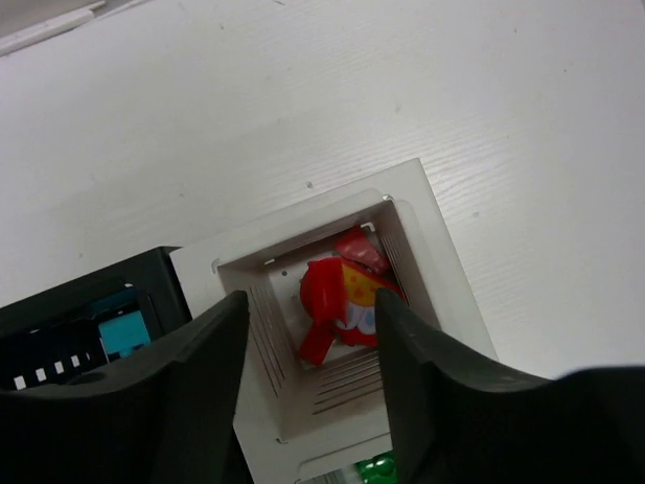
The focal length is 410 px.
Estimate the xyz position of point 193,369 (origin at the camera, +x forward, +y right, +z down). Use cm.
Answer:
(8.8, -2.8, 2.7)

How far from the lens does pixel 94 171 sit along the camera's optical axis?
0.992 feet

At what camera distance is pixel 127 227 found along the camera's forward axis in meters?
0.299

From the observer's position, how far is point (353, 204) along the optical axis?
16.2 cm

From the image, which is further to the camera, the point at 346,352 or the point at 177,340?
the point at 346,352

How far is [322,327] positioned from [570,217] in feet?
0.617

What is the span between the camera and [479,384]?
0.065 metres

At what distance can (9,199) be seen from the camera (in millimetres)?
305

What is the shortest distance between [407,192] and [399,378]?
8.1 cm

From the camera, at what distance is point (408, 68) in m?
0.293

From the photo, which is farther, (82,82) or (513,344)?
(82,82)

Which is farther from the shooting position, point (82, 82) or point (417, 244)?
point (82, 82)

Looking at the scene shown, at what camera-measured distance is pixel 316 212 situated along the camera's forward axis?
0.162m

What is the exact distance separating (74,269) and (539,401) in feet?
1.079

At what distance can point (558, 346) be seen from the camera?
28.1 cm

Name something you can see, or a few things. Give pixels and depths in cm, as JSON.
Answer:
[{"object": "green lego", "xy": [376, 475], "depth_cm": 24.0}]

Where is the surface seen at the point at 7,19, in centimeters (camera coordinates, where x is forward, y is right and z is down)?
(30.9, -23.5, -16.6)

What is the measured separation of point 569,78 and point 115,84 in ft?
1.074
